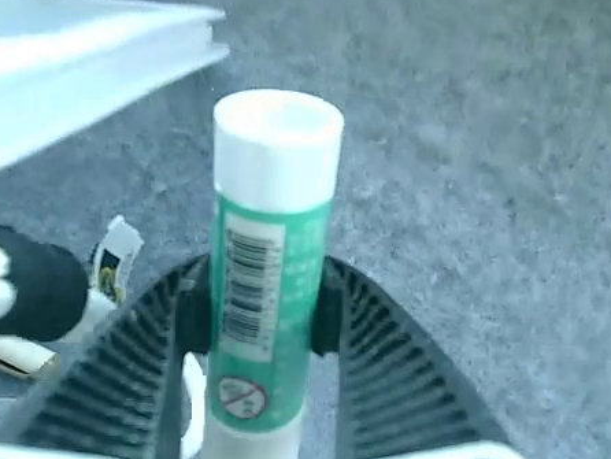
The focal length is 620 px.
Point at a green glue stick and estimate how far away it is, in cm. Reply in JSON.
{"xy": [277, 136], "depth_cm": 9.6}
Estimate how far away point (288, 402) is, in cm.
12.2
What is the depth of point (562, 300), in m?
0.239
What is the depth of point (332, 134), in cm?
9.9
